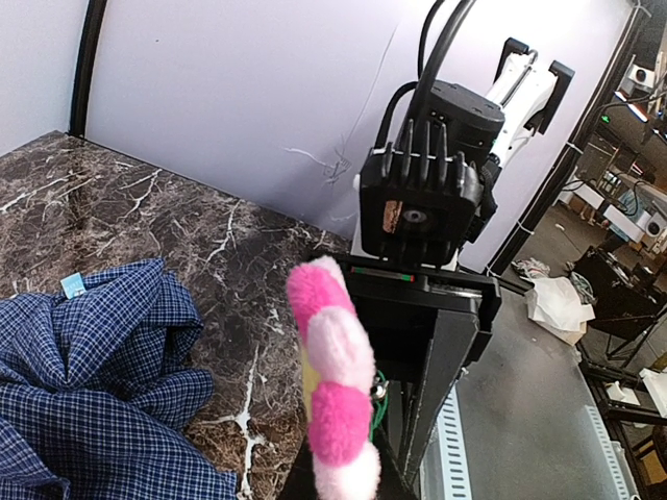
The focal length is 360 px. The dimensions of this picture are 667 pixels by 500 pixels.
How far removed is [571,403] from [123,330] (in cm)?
69.6

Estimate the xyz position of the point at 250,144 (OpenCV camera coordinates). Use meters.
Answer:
(-0.150, -0.202, 0.663)

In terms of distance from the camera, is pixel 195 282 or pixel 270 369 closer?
pixel 270 369

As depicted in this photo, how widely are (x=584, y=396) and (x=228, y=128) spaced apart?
87.8 centimetres

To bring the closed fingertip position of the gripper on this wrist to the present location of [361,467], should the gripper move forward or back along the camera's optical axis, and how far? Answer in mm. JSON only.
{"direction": "back", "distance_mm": 33}

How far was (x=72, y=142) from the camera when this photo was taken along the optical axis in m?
0.582

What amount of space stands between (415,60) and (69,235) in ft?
2.014

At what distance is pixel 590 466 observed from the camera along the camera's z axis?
15.39 inches

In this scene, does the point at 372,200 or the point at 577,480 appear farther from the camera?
the point at 577,480

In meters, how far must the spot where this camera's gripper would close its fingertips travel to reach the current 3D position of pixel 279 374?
0.308

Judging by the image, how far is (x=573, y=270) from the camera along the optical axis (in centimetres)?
318.8

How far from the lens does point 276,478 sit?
6.8 centimetres

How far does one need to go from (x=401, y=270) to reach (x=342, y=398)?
0.353ft

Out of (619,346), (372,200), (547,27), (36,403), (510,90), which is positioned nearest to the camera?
(372,200)

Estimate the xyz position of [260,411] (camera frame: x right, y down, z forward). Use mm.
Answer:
(-69, 166, 333)

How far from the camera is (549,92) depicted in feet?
1.094

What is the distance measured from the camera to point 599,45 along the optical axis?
47.5cm

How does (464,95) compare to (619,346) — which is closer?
(464,95)

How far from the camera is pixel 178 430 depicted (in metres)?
0.264

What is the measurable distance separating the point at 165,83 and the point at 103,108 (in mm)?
179

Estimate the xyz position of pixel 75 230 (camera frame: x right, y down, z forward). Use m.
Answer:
(-0.357, -0.025, 0.419)

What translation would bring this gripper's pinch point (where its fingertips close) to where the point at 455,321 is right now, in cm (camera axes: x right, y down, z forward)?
(5.2, -2.3, 5.0)

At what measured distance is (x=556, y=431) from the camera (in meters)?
0.439

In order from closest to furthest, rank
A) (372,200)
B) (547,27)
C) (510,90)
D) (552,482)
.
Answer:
(372,200) < (510,90) < (552,482) < (547,27)

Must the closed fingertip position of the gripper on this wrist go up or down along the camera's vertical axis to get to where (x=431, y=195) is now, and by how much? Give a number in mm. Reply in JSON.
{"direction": "up", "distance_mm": 70}

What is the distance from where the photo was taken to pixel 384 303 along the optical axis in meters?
0.156

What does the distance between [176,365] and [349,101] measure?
0.508 meters
